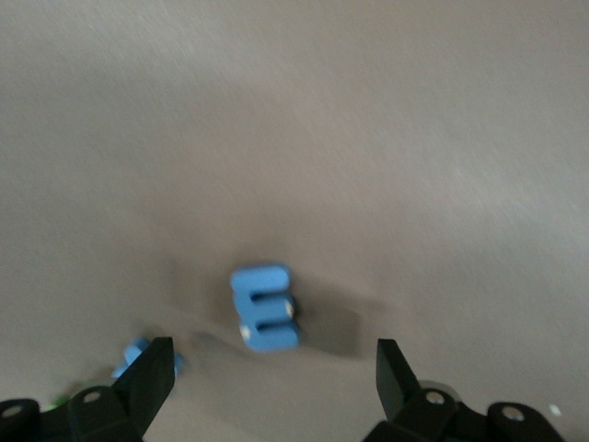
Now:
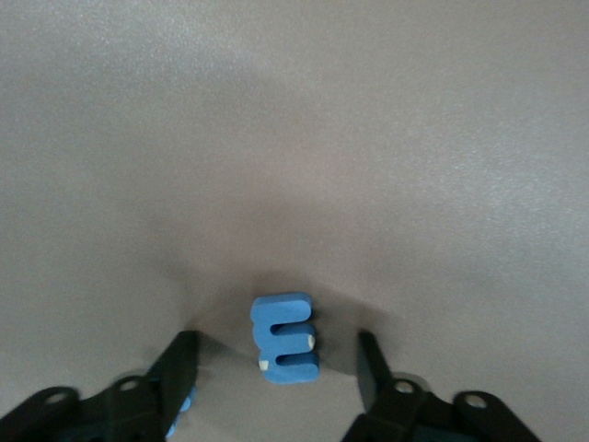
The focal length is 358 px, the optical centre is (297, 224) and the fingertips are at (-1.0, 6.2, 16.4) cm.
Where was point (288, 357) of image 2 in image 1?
[268, 326]
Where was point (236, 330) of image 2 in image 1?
[219, 300]
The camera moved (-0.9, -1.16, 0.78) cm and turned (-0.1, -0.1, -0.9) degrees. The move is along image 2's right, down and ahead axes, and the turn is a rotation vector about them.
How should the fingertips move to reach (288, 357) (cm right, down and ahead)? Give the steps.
Same point in image 1: (268, 326)
Lens distortion: small
Without the rotation = (268, 326) rotated by (0.1, 0.1, 0.9) degrees = (267, 325)
Disparity in y = 325 − 357 = -32 px
Pixels from centre = 325 − 224 = 101 px
Depth = (focal length × move down − pixels from centre × move ahead) ÷ disparity = (358 × (-1.16) − 101 × 0.78) ÷ (-32) = (-415.28 − 78.78) ÷ (-32) = -494.06 ÷ (-32) = 15.4 cm
Right of the camera = (x − centre x) × depth ÷ focal length = (288 − 297) × 15.4 ÷ 358 = -0.4 cm
Down from the camera = (y − centre y) × depth ÷ focal length = (357 − 224) × 15.4 ÷ 358 = 5.7 cm
Offset = (right, down, depth) − fingertips = (-0.4, 5.7, 15.4) − (-1.0, 6.2, 16.4) = (0.6, -0.5, -1.0) cm
Would the fingertips close on that exact spot? yes
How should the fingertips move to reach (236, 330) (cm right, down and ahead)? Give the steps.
Same point in image 1: (219, 300)
Lens distortion: small
Without the rotation = (219, 300) rotated by (0.1, 0.1, 0.9) degrees = (219, 298)
Disparity in y = 298 − 330 = -32 px
Pixels from centre = 298 − 224 = 74 px
Depth = (focal length × move down − pixels from centre × move ahead) ÷ disparity = (358 × (-1.16) − 74 × 0.78) ÷ (-32) = (-415.28 − 57.72) ÷ (-32) = -473 ÷ (-32) = 14.8 cm
Right of the camera = (x − centre x) × depth ÷ focal length = (236 − 297) × 14.8 ÷ 358 = -2.5 cm
Down from the camera = (y − centre y) × depth ÷ focal length = (330 − 224) × 14.8 ÷ 358 = 4.4 cm
Offset = (right, down, depth) − fingertips = (-2.5, 4.4, 14.8) − (-1.0, 6.2, 16.4) = (-1.5, -1.8, -1.6) cm
Would the fingertips close on that exact spot? no
